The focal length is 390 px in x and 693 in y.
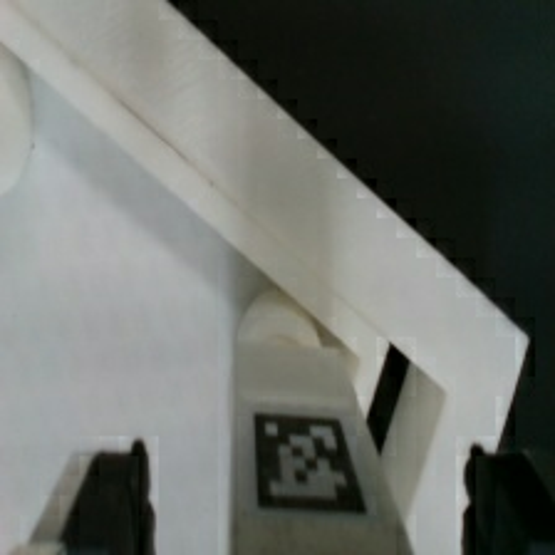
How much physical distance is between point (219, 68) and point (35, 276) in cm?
8.2

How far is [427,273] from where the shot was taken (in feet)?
0.384

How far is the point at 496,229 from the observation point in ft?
0.470

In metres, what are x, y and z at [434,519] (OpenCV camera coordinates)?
(0.049, 0.044, 0.125)

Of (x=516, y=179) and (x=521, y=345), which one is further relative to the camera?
(x=516, y=179)

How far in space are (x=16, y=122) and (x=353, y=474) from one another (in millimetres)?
123

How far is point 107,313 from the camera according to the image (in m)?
0.140

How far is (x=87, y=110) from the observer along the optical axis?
110mm

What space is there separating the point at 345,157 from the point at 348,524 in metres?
0.085

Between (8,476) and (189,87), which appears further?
(8,476)

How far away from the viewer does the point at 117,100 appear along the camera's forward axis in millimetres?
110

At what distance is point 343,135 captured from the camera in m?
0.139

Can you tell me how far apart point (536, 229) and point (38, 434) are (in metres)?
0.187

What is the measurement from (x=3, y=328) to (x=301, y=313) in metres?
0.107

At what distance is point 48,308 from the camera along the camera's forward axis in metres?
0.140

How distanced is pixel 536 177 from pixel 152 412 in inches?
5.81

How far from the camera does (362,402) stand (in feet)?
0.392

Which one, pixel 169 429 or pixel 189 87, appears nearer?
pixel 189 87

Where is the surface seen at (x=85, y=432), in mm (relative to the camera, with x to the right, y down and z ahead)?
(-72, 33, 144)

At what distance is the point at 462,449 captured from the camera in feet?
0.403

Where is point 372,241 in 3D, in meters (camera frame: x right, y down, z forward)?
(0.027, -0.005, 0.115)
